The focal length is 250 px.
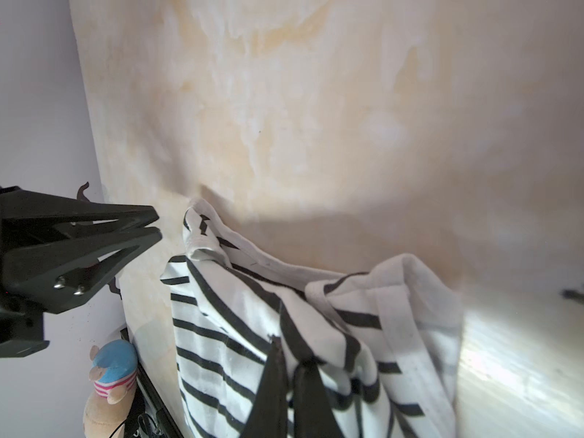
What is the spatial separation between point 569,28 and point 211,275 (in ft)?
0.55

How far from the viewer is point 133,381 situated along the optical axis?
0.49 metres

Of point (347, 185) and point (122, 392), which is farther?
point (122, 392)

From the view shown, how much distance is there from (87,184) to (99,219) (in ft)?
1.23

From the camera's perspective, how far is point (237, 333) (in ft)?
0.42

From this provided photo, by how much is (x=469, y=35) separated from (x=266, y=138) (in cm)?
9.8

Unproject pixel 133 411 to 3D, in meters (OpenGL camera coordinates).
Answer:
(-0.299, -0.340, -0.475)

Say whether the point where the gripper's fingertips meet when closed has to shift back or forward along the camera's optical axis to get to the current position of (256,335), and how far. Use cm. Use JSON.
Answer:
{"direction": "forward", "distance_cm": 2.2}

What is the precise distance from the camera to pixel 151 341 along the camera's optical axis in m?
0.41

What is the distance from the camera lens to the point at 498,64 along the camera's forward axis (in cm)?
7.2

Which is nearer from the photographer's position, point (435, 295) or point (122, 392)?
point (435, 295)

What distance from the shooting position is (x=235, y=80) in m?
0.15

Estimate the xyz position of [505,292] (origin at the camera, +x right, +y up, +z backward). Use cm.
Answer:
(7.2, -2.3, -8.4)

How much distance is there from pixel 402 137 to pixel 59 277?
0.22 m

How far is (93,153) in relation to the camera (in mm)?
449

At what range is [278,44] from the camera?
0.12m

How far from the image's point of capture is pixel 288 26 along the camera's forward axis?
11.6 cm

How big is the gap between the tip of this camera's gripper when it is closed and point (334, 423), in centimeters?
3.9

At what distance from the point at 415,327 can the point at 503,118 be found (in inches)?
2.86

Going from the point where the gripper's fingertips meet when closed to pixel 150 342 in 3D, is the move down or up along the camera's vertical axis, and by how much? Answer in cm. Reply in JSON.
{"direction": "down", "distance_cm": 14.5}

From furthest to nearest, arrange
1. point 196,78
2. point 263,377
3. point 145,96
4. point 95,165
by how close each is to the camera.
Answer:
point 95,165 > point 145,96 > point 196,78 > point 263,377

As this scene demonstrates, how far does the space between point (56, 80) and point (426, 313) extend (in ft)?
1.88

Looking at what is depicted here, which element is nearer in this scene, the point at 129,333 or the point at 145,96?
the point at 145,96

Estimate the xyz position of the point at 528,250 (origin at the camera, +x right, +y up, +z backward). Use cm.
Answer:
(7.4, -0.9, -7.8)

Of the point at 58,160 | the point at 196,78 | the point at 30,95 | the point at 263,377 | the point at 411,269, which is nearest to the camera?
the point at 263,377

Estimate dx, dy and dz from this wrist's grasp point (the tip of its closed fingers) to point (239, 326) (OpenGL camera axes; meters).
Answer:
(-0.025, -0.004, -0.029)

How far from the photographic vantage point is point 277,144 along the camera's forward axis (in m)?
0.14
